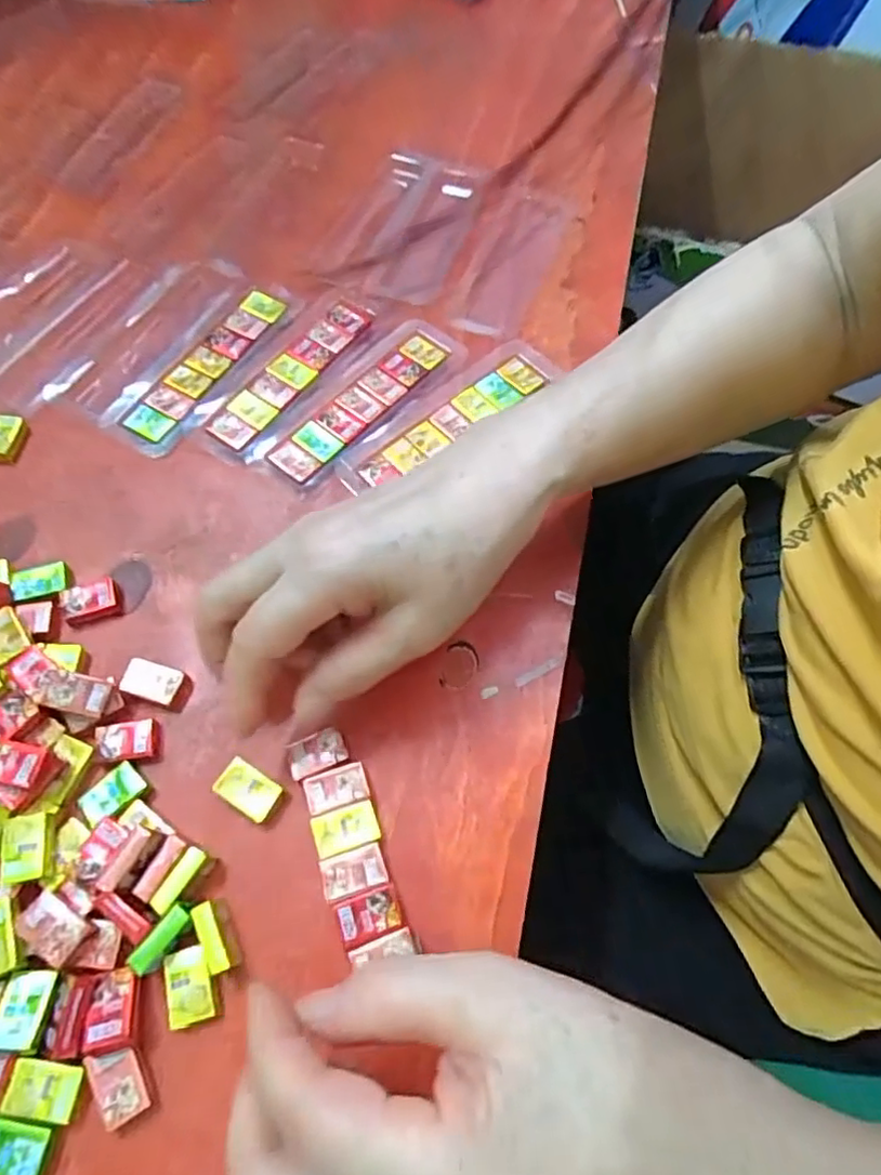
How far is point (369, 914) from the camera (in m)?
0.25
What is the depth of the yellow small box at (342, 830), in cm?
27.0
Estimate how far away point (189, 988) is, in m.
0.24
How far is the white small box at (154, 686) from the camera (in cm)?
29.6
